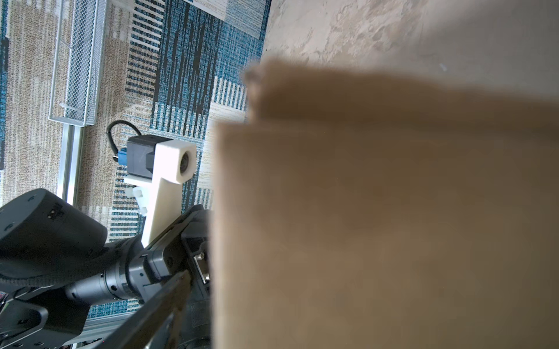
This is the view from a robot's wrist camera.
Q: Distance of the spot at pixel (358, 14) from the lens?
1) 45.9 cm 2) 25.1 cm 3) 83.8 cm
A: 2)
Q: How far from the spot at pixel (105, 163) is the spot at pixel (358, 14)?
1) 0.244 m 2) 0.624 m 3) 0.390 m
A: 2)
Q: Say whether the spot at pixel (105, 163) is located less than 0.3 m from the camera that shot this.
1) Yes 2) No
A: 2)
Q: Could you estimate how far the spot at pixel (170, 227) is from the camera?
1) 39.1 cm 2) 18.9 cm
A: 2)
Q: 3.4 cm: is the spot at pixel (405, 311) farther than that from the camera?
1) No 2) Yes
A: 2)
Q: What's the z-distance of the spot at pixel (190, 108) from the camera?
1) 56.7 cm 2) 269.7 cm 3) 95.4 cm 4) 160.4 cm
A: 1)
